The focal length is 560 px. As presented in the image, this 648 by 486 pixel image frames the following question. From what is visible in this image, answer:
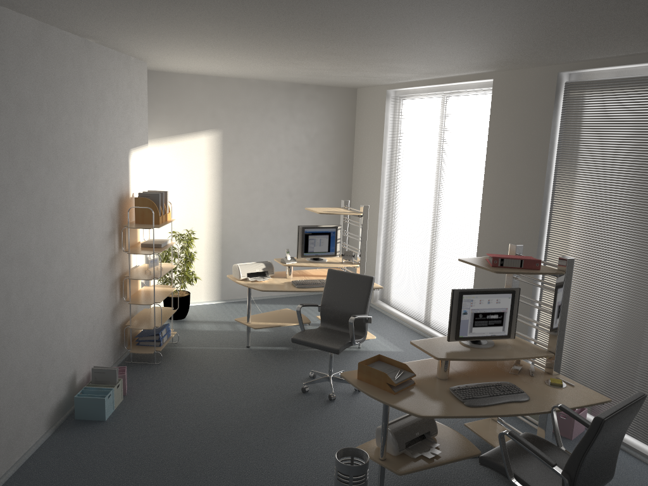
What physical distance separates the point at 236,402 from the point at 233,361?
894 millimetres

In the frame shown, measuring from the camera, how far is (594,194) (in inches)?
182

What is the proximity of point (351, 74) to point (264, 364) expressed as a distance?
10.8 ft

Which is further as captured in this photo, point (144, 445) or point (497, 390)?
point (144, 445)

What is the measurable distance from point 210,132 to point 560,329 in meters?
4.99

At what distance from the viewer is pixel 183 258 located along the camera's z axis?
6922mm

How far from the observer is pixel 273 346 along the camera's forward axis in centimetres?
619

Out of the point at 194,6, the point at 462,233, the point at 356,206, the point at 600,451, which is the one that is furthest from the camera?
the point at 356,206

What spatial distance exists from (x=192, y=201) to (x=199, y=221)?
29 cm

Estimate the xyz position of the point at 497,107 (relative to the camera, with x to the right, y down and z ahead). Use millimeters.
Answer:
(1695, -1329, 5495)

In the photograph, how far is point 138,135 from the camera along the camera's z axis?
5865 millimetres

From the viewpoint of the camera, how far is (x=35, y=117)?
386 centimetres

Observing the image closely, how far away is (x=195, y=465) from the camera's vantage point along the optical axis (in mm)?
3925

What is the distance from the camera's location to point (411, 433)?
3715 millimetres

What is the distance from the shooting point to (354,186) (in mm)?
8181

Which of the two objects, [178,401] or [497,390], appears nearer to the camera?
[497,390]

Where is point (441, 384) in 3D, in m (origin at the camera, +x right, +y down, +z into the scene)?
(0.77, 0.93, 3.69)

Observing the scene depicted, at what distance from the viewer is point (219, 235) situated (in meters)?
7.53

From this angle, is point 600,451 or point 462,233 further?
point 462,233

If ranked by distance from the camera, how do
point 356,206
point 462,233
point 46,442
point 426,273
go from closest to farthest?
point 46,442
point 462,233
point 426,273
point 356,206

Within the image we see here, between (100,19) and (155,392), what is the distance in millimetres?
3088

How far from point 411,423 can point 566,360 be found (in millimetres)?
1948

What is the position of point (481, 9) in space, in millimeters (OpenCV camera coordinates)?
(827, -1229, 2950)
